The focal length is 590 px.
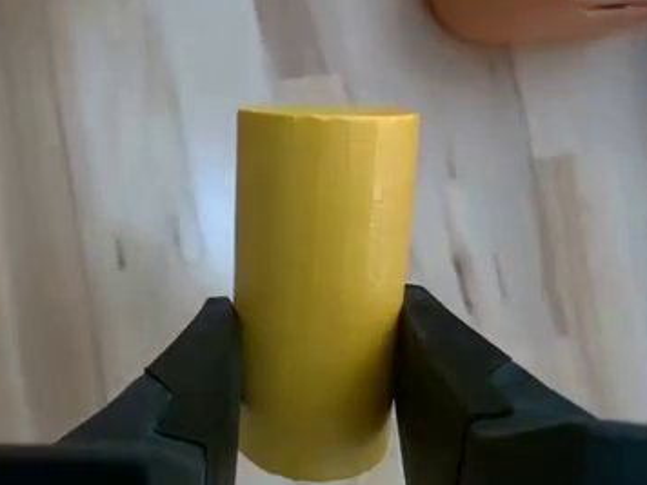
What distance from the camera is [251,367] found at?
0.096m

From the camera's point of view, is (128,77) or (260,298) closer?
(260,298)

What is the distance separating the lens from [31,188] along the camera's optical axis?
24.6cm

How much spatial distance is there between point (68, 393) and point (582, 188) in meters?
0.269

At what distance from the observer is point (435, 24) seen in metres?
0.304

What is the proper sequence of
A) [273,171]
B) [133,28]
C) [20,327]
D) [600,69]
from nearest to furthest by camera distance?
[273,171], [20,327], [133,28], [600,69]

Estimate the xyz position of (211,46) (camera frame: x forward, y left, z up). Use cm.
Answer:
(27.3, 5.3, 9.3)

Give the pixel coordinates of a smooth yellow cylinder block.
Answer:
(328, 287)

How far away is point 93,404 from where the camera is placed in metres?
0.247

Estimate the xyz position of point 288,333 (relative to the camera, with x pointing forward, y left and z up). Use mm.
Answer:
(91, 6, -14)

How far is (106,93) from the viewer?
0.258 m

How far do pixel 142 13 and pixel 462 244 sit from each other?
0.190m

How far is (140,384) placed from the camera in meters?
0.071

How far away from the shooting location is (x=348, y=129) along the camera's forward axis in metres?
0.085

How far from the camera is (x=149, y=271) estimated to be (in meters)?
0.258

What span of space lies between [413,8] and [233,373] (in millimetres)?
262

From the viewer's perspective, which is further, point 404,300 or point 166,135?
point 166,135
